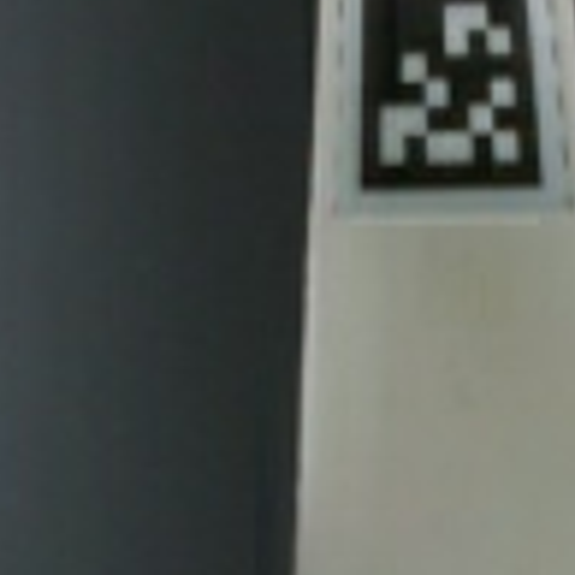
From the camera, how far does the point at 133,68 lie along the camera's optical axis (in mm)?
256

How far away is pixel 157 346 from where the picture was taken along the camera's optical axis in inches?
11.13

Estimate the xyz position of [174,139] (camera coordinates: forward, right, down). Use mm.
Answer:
(261, -30, -23)

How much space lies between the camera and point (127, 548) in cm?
30.8

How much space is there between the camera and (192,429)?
0.292 meters

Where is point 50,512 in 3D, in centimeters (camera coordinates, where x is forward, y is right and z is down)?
(30.6, -7.4, 4.0)

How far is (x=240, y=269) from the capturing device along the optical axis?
272mm

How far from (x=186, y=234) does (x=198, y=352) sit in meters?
0.023

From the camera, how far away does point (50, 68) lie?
0.846 feet

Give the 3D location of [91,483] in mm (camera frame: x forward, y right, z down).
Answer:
(301, -60, 34)

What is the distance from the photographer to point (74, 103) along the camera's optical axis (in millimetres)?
260

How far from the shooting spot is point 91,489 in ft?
0.990

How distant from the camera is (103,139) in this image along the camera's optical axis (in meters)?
0.263
